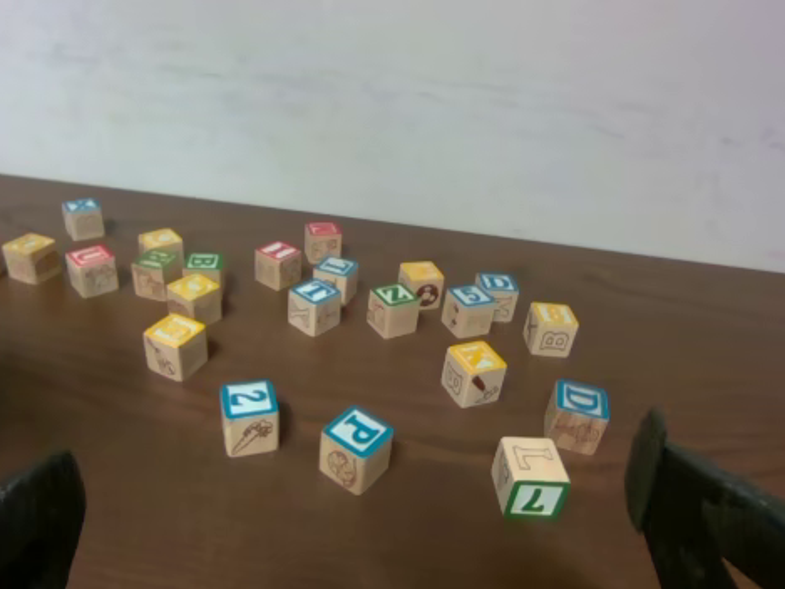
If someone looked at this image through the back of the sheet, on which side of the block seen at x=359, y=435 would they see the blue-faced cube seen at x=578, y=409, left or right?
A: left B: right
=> A: left
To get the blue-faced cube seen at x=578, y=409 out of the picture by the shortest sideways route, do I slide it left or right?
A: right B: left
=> A: right
